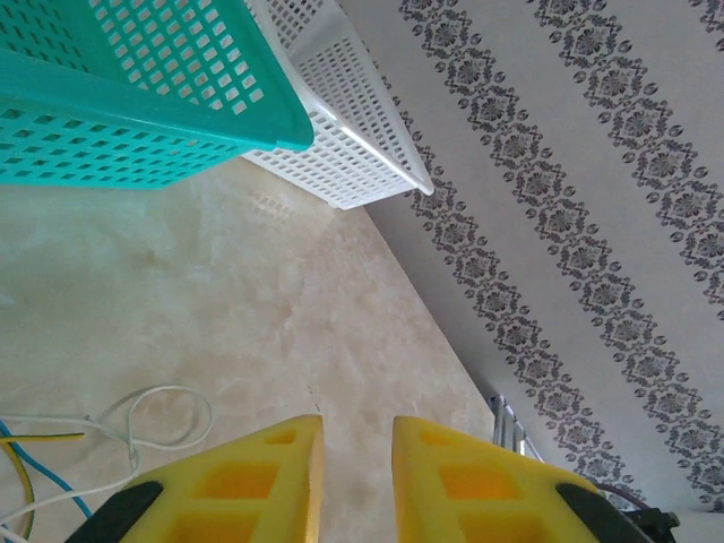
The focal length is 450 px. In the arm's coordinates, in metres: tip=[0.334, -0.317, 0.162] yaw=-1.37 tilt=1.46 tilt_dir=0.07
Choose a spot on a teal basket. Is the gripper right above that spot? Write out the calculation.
Teal basket: pixel (127, 93)
Going straight down, the gripper lands: below the picture
Offset right in the picture: about -0.085 m
Offset up in the picture: about 0.101 m
Picture right, in the arm's axes = (cos(yaw), sin(yaw)) = (cos(-1.37), sin(-1.37)) = (0.199, -0.980)
Picture up, in the arm's axes = (-sin(yaw), cos(yaw)) = (0.980, 0.199)
Move = offset right * picture right + offset up * picture up = -0.085 * (0.199, -0.980) + 0.101 * (0.980, 0.199) = (0.082, 0.103) m
New position = tip + move = (0.334, -0.317) + (0.082, 0.103) = (0.416, -0.214) m
Distance to move = sqrt(0.082^2 + 0.103^2) = 0.132 m
Lined up (within 0.02 m)? 0.132 >= 0.02, so no
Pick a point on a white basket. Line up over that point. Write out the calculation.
White basket: pixel (363, 161)
Going straight down, the gripper lands: below the picture
Offset right in the picture: about 0.057 m
Offset up in the picture: about 0.329 m
Picture right, in the arm's axes = (cos(yaw), sin(yaw)) = (cos(-1.37), sin(-1.37)) = (0.199, -0.980)
Picture up, in the arm's axes = (-sin(yaw), cos(yaw)) = (0.980, 0.199)
Move = offset right * picture right + offset up * picture up = 0.057 * (0.199, -0.980) + 0.329 * (0.980, 0.199) = (0.334, 0.010) m
New position = tip + move = (0.334, -0.317) + (0.334, 0.010) = (0.668, -0.307) m
Distance to move = sqrt(0.334^2 + 0.010^2) = 0.334 m
Already lined up (within 0.02 m)? 0.334 >= 0.02, so no
